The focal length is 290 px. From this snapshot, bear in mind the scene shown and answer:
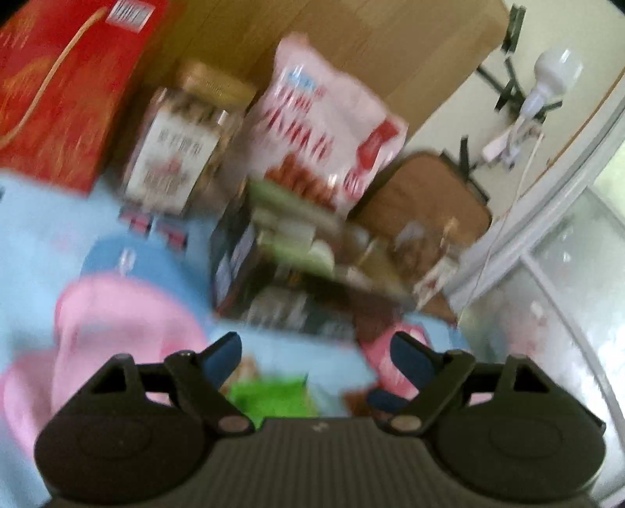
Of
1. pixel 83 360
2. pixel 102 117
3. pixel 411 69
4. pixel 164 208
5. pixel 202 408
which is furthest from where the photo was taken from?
pixel 411 69

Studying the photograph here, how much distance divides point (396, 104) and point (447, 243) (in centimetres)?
21.5

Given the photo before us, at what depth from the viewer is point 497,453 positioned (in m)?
0.04

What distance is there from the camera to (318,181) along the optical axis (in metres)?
0.33

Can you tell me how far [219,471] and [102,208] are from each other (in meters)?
0.27

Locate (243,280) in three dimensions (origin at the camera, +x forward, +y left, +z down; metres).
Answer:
(0.204, 0.054, 0.008)

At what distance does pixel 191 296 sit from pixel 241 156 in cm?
16.6

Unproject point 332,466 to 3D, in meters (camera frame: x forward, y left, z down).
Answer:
(0.046, -0.002, 0.038)

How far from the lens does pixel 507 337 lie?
1.905 ft

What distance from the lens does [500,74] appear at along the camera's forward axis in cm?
34.7

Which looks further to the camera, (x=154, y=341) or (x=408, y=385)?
(x=408, y=385)

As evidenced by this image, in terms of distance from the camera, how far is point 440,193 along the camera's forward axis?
49.7 centimetres

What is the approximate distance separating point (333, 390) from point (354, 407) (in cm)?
2.8

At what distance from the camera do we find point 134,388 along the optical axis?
65 millimetres

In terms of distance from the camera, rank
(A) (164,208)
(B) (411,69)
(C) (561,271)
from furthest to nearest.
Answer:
(C) (561,271)
(B) (411,69)
(A) (164,208)

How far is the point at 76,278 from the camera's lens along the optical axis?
0.15 m

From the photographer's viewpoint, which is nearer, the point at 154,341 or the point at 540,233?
the point at 154,341

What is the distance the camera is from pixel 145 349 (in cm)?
16.4

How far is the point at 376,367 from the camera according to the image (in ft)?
1.03

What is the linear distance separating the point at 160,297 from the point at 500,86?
0.58 m

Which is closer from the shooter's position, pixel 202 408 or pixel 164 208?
pixel 202 408

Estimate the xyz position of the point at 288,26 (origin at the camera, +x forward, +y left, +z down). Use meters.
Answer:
(0.246, 0.036, -0.276)

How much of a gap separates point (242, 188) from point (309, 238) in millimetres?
115
